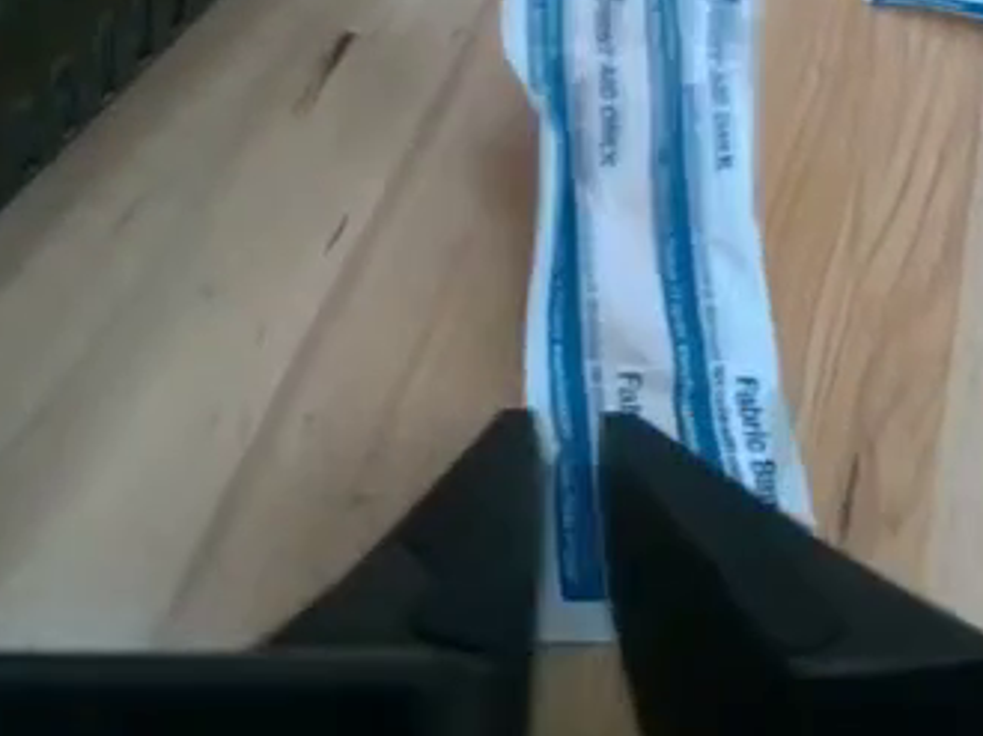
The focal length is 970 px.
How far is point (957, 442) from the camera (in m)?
0.11
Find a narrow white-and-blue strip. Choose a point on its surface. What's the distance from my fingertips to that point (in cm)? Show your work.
Where the fingertips would meet: at (575, 464), depth: about 11.0 cm
Narrow white-and-blue strip: at (644, 239), depth: about 10.9 cm
Ahead = object depth - fingertip depth = 10.9 - 11.0 = -0.1 cm
Right of the fingertips: about 0.8 cm
Down from the fingertips: about -2.5 cm
Distance = sqrt(ahead^2 + right^2 + down^2) = sqrt((-0.1)^2 + 0.8^2 + (-2.5)^2) = 2.6 cm
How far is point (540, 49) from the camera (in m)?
0.12
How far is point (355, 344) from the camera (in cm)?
10.4
